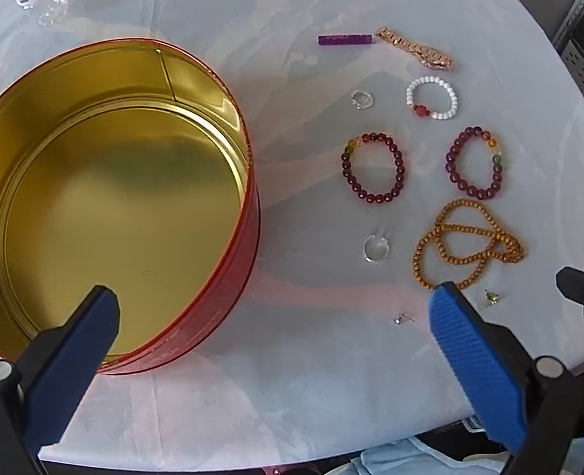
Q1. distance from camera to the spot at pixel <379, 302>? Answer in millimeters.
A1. 292 mm

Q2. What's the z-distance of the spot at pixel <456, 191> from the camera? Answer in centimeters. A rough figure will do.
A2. 32 cm

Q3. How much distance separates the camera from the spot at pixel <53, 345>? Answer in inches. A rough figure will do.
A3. 3 in

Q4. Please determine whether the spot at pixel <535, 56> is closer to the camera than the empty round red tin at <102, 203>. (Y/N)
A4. N

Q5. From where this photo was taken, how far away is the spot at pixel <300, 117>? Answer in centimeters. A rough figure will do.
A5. 34 cm

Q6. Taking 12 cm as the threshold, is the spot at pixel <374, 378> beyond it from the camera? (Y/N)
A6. Y

